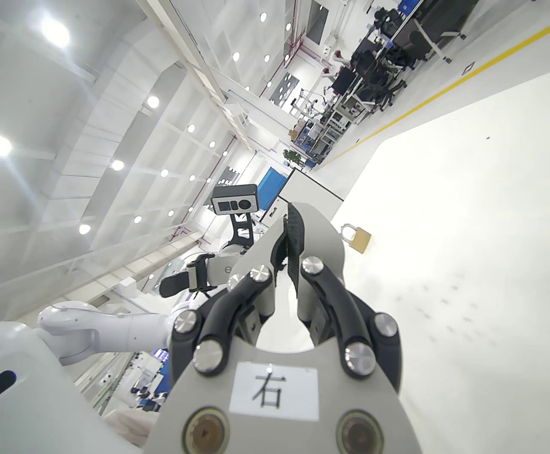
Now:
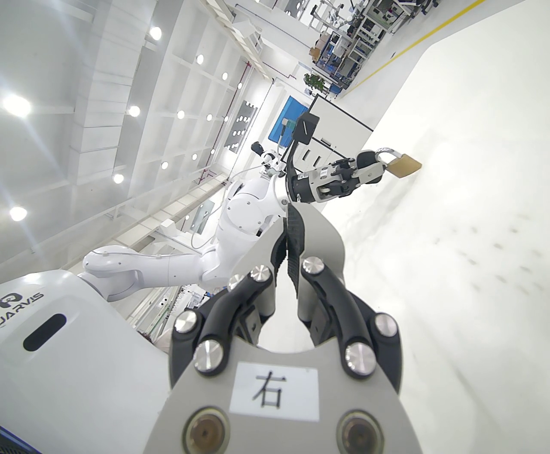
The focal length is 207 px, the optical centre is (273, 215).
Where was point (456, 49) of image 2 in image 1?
[402, 145]
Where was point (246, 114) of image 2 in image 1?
[228, 177]
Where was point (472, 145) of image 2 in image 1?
[416, 220]
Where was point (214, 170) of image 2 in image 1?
[189, 228]
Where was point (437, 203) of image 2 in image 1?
[395, 266]
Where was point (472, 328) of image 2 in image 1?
[433, 374]
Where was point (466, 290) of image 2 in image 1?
[425, 341]
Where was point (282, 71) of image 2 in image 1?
[264, 145]
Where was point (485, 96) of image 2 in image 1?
[424, 183]
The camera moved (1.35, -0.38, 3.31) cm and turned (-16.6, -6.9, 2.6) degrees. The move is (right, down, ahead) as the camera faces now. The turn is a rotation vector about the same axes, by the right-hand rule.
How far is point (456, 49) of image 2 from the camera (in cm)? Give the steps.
Same point in image 1: (402, 145)
Lens distortion: too large to triangulate
Estimated depth ≈ 33.1 cm
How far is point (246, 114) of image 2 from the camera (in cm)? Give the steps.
Same point in image 1: (228, 177)
Lens distortion: small
Corrected for the turn = (228, 177) rotated by (16.6, 6.9, -2.6) degrees = (247, 113)
Shift in x = 247 − 246 = 1 px, too small to triangulate
Estimated depth ≈ 581.1 cm
